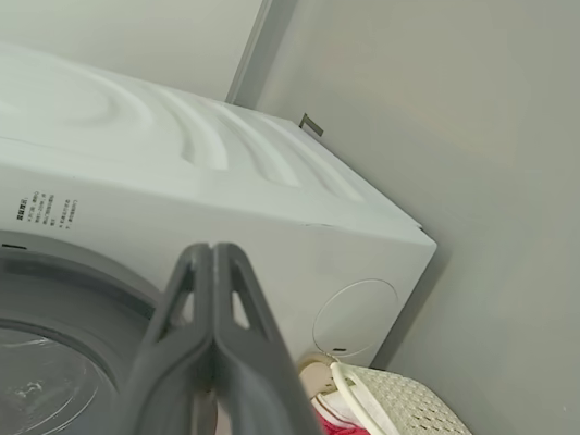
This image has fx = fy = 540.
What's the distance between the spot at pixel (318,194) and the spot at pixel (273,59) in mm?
629mm.
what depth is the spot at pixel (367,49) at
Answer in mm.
881mm.
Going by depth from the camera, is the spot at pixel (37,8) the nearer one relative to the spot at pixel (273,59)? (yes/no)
Yes.
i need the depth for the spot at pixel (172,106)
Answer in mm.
763mm.
